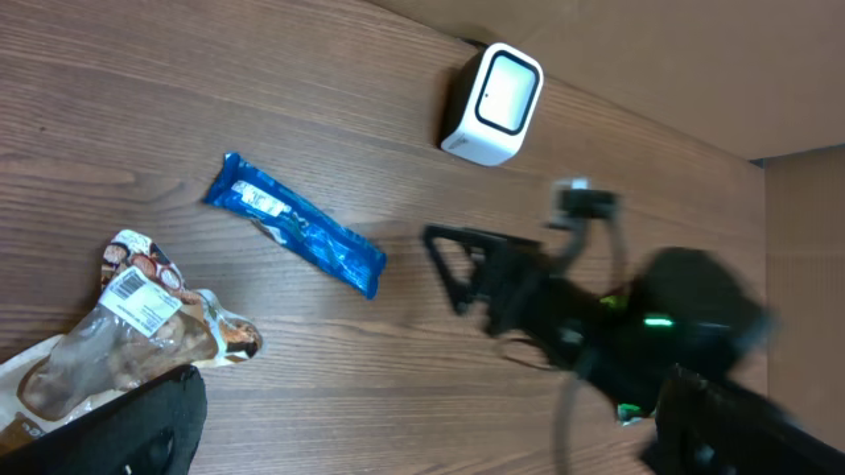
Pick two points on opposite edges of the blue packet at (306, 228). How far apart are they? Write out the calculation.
True span ≈ 18.6 cm
Endpoints: (218, 175), (380, 272)
Span in the image = √((380 − 218)² + (272 − 175)²) = 189 px
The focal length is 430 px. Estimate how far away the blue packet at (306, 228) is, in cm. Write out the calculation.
Distance from the camera = focal length × true span ÷ span in the image = 430 × 18.6 ÷ 189 = 42.3 cm
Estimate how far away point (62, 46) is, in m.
0.367
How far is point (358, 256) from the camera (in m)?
0.452
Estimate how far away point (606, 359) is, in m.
0.287
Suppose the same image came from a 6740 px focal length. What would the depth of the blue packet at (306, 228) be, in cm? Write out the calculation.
Distance from the camera = focal length × true span ÷ span in the image = 6740 × 18.6 ÷ 189 = 663.3 cm
